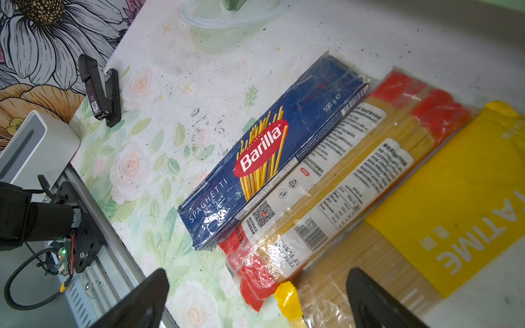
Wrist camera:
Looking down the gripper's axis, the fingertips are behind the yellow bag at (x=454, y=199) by 64 mm.
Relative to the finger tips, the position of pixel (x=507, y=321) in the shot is lower.
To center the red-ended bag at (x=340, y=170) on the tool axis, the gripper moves 87 mm to the right and 5 mm up.
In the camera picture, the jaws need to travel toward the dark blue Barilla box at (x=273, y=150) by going up.
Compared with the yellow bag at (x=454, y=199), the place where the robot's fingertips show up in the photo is lower.
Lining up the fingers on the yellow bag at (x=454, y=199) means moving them 165 mm to the right and 1 mm up.
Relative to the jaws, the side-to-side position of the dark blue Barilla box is 20 mm to the right.
